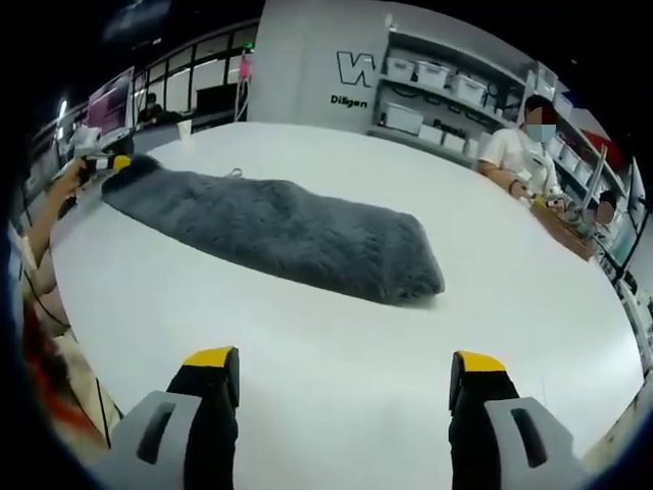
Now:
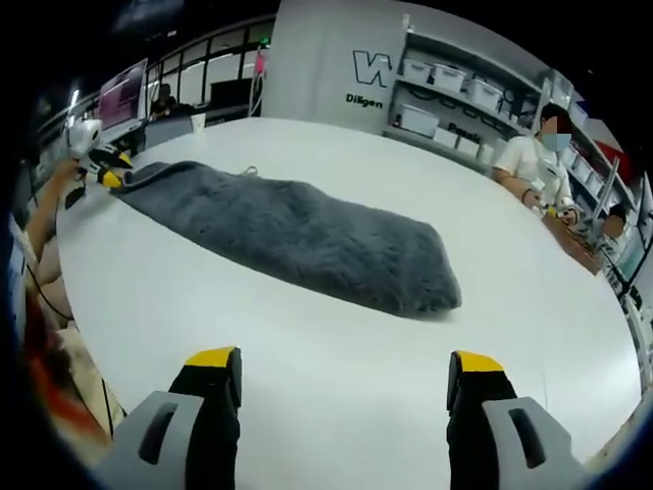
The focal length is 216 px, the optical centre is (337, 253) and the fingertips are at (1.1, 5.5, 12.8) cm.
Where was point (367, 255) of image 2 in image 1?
[349, 246]
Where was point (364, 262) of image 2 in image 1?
[345, 253]
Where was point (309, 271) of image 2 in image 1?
[291, 263]
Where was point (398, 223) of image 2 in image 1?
[379, 215]
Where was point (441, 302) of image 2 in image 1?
[423, 288]
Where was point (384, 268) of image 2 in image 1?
[365, 258]
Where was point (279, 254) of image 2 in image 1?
[260, 249]
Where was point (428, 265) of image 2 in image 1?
[409, 254]
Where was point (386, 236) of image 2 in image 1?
[367, 227]
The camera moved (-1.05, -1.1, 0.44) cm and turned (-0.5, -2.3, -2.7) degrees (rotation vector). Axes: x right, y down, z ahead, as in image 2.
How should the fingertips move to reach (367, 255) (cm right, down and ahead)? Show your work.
In image 1: (349, 246)
Lens distortion: small
With the camera's turn undone = (349, 246) rotated by (0.5, 2.3, 2.7) degrees = (358, 245)
Disparity in y = 245 - 255 = -10 px
Pixels from centre = 245 - 253 = -8 px
Depth = (focal length * move down - pixels from centre * move ahead) / disparity = (216 * (-1.1) - (-8) * 0.44) / (-10) = (-237.6 - (-3.52)) / (-10) = -234.08 / (-10) = 23.4 cm
Right of the camera: about 3.4 cm
Down from the camera: about 0.2 cm
Offset = (right, down, depth) - fingertips = (3.4, 0.2, 23.4) - (1.1, 5.5, 12.8) = (2.3, -5.3, 10.6) cm
Between the fingers? no
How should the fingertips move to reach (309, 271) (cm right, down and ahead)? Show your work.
In image 1: (291, 263)
Lens distortion: small
With the camera's turn undone = (291, 263) rotated by (0.5, 2.3, 2.7) degrees = (300, 259)
Disparity in y = 259 - 271 = -12 px
Pixels from centre = 259 - 253 = 6 px
Depth = (focal length * move down - pixels from centre * move ahead) / disparity = (216 * (-1.1) - 6 * 0.44) / (-12) = (-237.6 - 2.64) / (-12) = -240.24 / (-12) = 20.0 cm
Right of the camera = (x - centre x) * depth / focal length = (309 - 337) * 20.0 / 216 = -2.6 cm
Down from the camera = (y - centre y) * depth / focal length = (271 - 253) * 20.0 / 216 = 1.7 cm
Offset = (right, down, depth) - fingertips = (-2.6, 1.7, 20.0) - (1.1, 5.5, 12.8) = (-3.7, -3.8, 7.2) cm
Between the fingers? no
